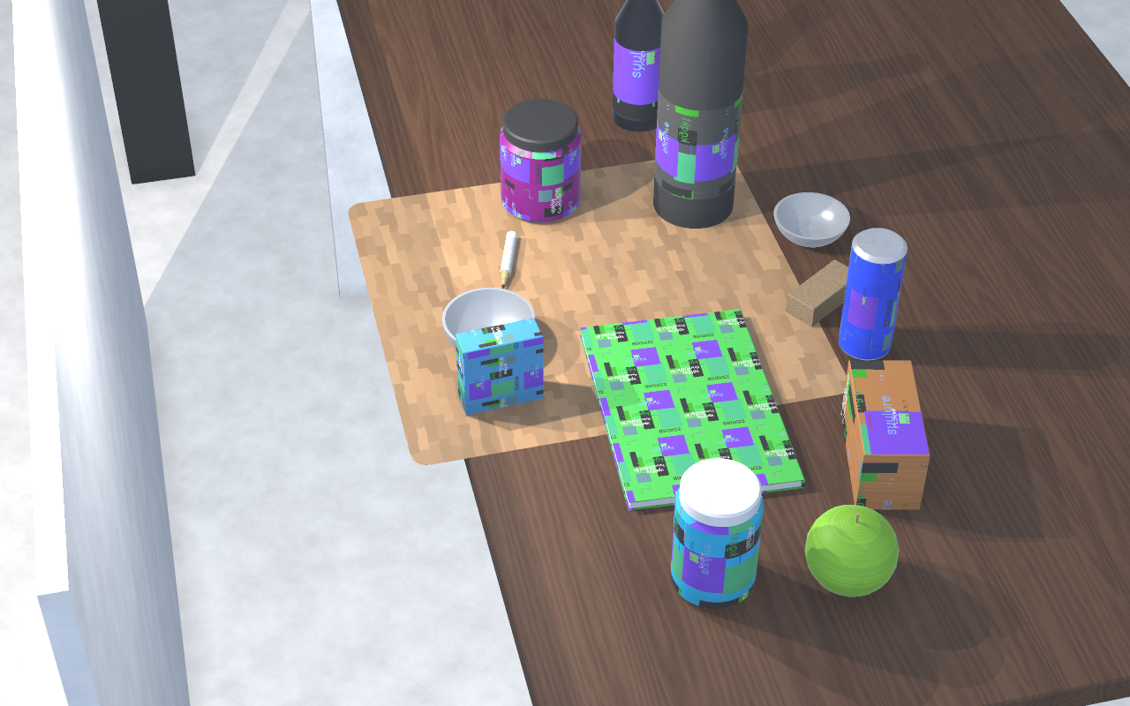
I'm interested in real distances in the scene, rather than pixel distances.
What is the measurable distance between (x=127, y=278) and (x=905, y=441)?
135.6 centimetres

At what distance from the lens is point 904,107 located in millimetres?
2201

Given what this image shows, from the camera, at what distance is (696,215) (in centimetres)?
201.9

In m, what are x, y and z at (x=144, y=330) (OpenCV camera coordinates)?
(-0.661, -0.035, 2.943)

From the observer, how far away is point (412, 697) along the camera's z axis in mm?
2527

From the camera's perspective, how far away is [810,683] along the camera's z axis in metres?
1.581

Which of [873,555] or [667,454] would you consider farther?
[667,454]

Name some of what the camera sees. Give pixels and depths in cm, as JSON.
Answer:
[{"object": "marker", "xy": [508, 257], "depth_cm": 197.5}, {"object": "can", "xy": [872, 293], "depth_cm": 181.3}]

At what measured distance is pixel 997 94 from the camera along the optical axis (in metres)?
2.220

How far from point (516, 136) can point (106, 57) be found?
1.917 m

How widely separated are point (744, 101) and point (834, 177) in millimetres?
172

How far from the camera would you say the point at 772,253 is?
2.000 metres

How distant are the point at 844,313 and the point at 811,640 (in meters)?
0.381

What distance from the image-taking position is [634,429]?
1.787 metres

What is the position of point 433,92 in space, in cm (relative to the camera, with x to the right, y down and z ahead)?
(-15.6, -30.9, 221.8)

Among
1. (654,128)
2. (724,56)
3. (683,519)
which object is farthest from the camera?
(654,128)

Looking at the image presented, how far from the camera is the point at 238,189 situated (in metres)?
3.349

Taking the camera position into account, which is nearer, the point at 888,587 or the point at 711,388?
the point at 888,587
